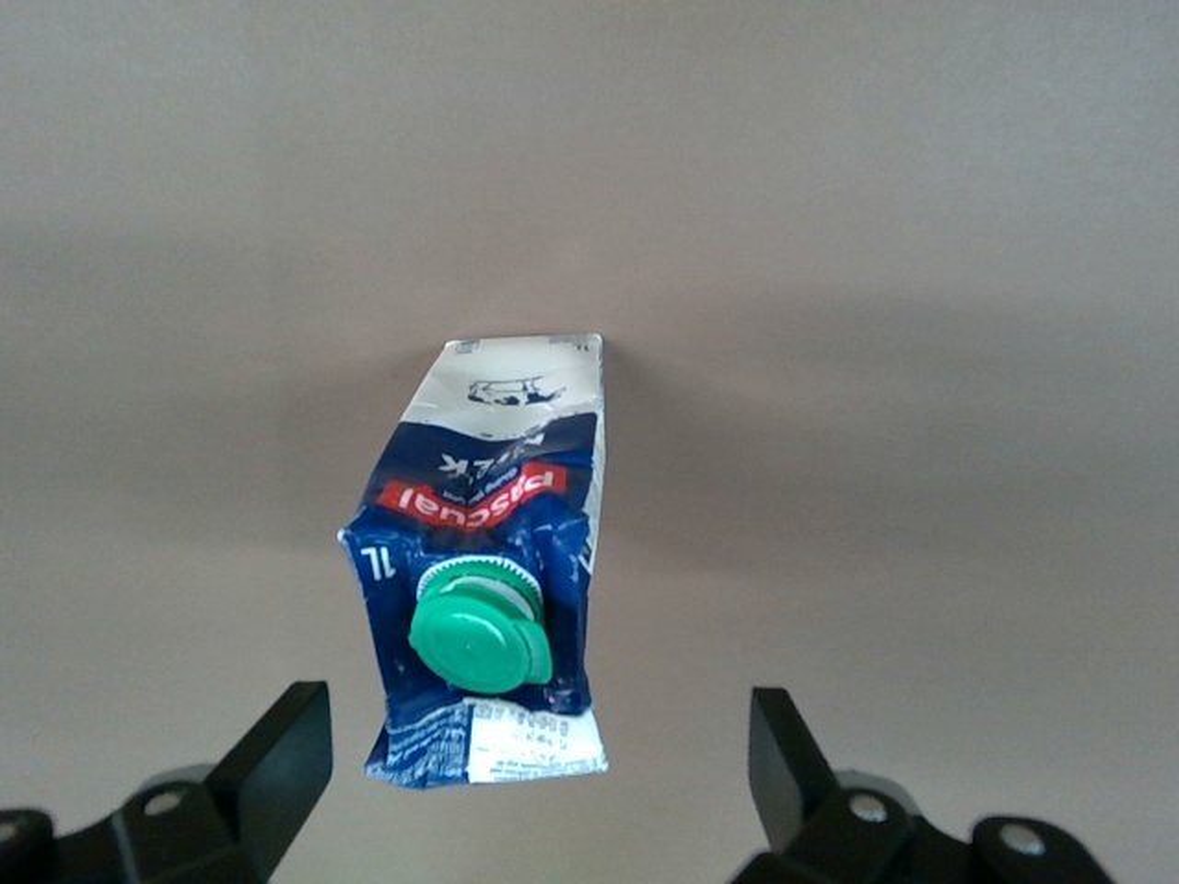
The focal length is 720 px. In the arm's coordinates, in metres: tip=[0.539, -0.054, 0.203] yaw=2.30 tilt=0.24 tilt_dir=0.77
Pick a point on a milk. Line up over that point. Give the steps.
Milk: at (489, 590)
Going straight down, the gripper lands at: (548, 675)
Error right in the picture: about -0.012 m
Error up in the picture: about 0.026 m
Picture right, in the arm's axes = (cos(yaw), sin(yaw)) = (cos(2.30), sin(2.30)) = (-0.666, 0.746)
Picture up, in the arm's axes = (-sin(yaw), cos(yaw)) = (-0.746, -0.666)
Move = error right * picture right + error up * picture up = -0.012 * (-0.666, 0.746) + 0.026 * (-0.746, -0.666) = (-0.011, -0.026) m
Target = tip + move = (0.539, -0.054) + (-0.011, -0.026) = (0.528, -0.080) m
Distance to move = sqrt((-0.011)^2 + (-0.026)^2) = 0.028 m
Lined up before moving (within 0.02 m)? 0.028 >= 0.02, so no
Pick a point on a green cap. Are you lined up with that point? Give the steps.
Green cap: at (481, 628)
Going straight down, the gripper lands at: (548, 675)
Error right in the picture: about -0.014 m
Error up in the picture: about 0.018 m
Picture right, in the arm's axes = (cos(yaw), sin(yaw)) = (cos(2.30), sin(2.30)) = (-0.666, 0.746)
Picture up, in the arm's axes = (-sin(yaw), cos(yaw)) = (-0.746, -0.666)
Move = error right * picture right + error up * picture up = -0.014 * (-0.666, 0.746) + 0.018 * (-0.746, -0.666) = (-0.004, -0.022) m
Target = tip + move = (0.539, -0.054) + (-0.004, -0.022) = (0.535, -0.076) m
Distance to move = sqrt((-0.004)^2 + (-0.022)^2) = 0.022 m
Lined up (within 0.02 m)? 0.022 >= 0.02, so no
